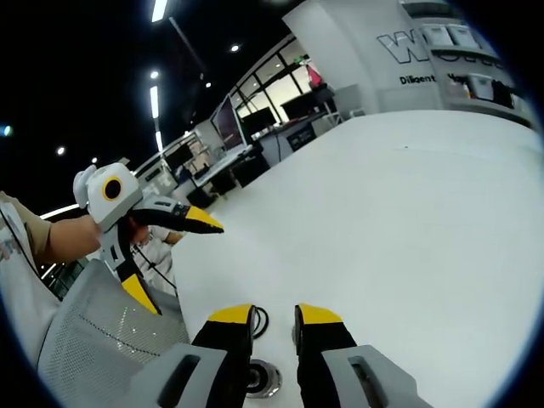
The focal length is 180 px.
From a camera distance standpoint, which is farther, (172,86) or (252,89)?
(252,89)

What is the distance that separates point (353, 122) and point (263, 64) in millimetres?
3337

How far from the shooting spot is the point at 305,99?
255.7cm

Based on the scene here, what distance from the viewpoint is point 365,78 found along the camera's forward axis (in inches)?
58.49

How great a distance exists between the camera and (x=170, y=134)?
3.800 m

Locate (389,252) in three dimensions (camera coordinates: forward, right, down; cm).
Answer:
(17.4, 13.3, 4.2)

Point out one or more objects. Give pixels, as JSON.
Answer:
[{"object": "ring", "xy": [259, 321]}, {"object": "wheel", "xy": [259, 374]}]

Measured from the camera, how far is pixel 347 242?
0.725ft

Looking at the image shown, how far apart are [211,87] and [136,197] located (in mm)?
4168

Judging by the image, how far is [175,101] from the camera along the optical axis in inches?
107.30

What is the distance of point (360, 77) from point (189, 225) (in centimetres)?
242.7

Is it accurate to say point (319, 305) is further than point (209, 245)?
No

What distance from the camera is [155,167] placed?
3870 mm

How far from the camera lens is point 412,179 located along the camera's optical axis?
24.6 cm

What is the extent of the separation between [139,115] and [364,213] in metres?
3.772

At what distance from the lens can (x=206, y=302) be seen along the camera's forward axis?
0.808ft

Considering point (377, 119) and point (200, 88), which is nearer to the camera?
point (377, 119)

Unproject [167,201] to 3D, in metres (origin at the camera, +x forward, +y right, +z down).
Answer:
(0.204, -0.138, -0.018)
